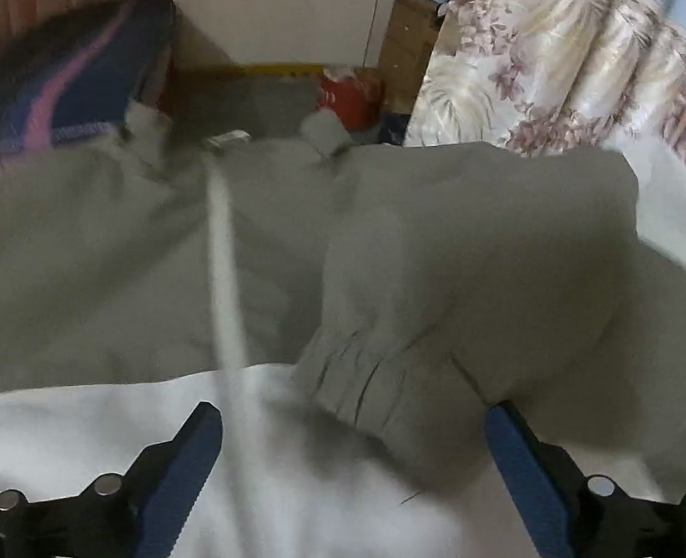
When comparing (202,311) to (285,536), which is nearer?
(285,536)

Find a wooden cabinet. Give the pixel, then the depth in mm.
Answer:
(410, 45), 1428 mm

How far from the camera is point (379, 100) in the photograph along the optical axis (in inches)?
68.00

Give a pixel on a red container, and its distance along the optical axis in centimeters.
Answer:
(347, 95), 163.1 centimeters

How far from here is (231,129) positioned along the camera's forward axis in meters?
1.640

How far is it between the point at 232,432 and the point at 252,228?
108 mm

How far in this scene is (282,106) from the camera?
1844 mm

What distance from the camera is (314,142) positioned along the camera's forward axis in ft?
0.859

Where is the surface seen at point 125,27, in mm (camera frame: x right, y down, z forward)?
(-921, -1084, 1205)

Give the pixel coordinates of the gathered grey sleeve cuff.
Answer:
(370, 380)

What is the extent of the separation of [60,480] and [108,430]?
3.1 cm

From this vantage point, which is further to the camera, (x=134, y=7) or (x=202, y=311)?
(x=134, y=7)

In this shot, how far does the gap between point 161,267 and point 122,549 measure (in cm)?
15.0

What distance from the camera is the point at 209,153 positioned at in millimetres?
238

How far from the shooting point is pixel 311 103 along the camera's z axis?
1.909 meters

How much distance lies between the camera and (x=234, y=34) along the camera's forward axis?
6.089ft

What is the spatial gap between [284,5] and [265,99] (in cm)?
61.5

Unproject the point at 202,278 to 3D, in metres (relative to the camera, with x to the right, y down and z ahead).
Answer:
(-0.069, -0.001, 0.183)

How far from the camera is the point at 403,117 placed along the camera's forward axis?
1.345 metres

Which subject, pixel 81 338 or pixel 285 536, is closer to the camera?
pixel 285 536
